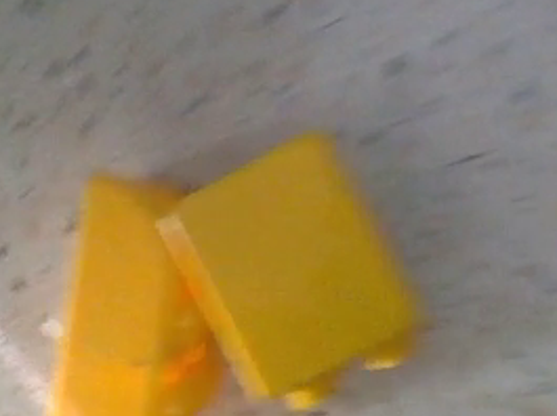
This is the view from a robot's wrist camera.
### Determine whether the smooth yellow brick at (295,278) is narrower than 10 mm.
no

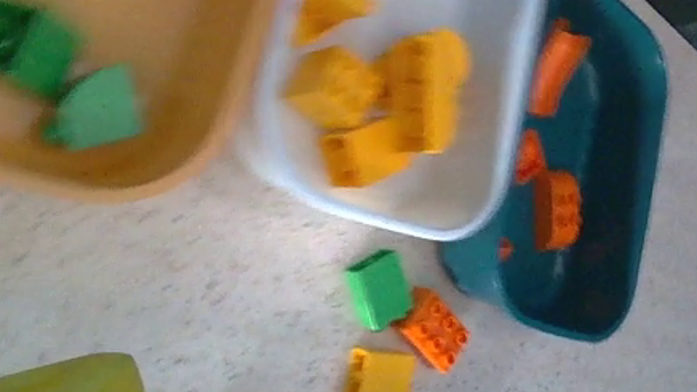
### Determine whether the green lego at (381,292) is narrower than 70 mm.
yes

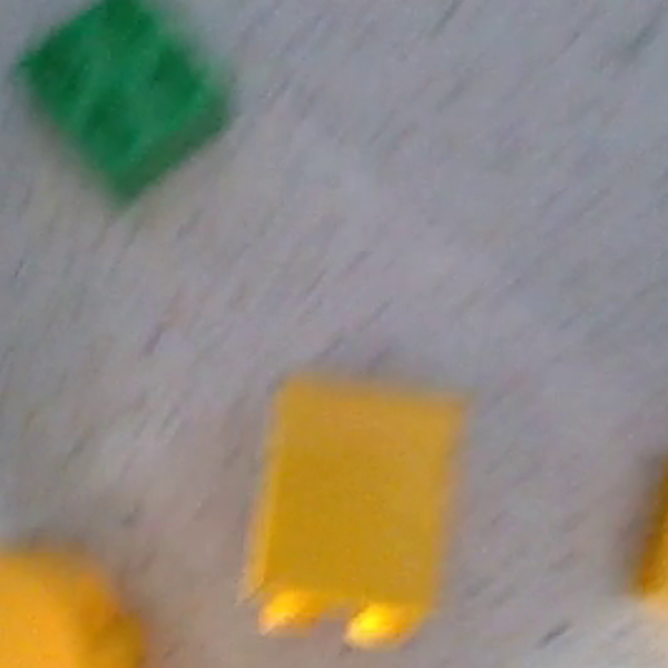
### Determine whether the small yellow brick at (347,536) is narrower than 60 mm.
yes

